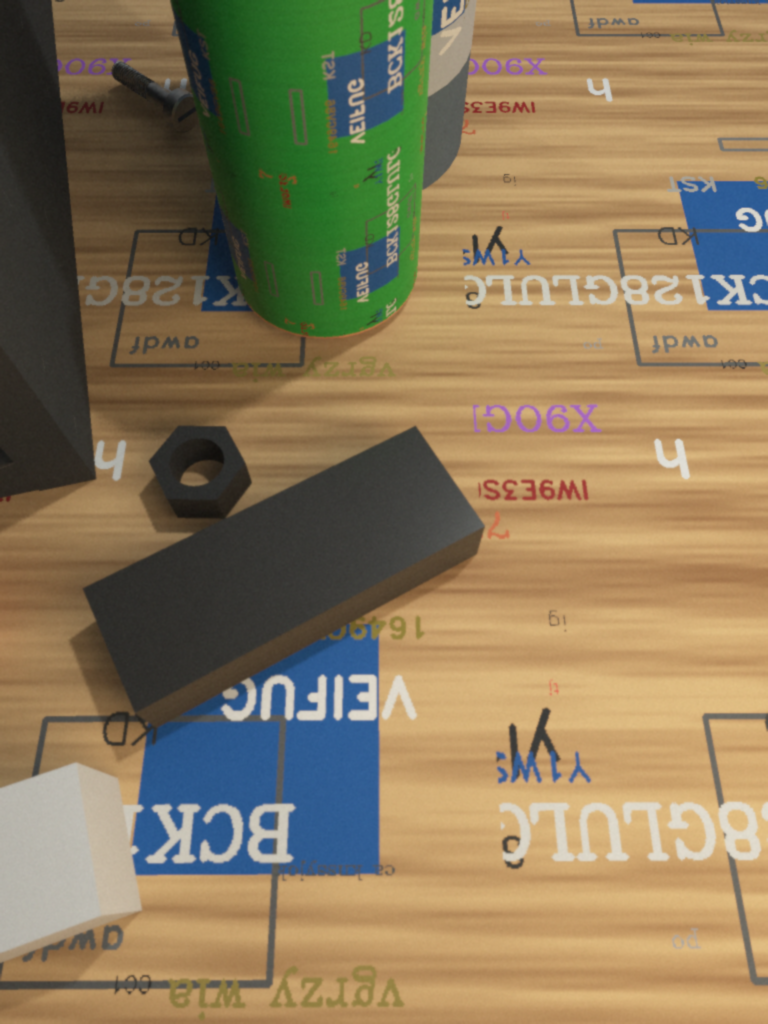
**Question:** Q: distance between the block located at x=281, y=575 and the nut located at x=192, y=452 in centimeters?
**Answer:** 6 cm.

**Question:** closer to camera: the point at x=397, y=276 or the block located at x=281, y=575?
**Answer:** The block located at x=281, y=575.

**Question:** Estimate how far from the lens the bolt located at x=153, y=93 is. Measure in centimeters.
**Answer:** 31 cm.

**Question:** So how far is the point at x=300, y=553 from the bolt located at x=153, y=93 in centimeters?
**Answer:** 22 cm.

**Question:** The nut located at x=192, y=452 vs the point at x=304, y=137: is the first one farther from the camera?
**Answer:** Yep.

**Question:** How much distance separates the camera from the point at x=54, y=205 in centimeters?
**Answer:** 27 cm.

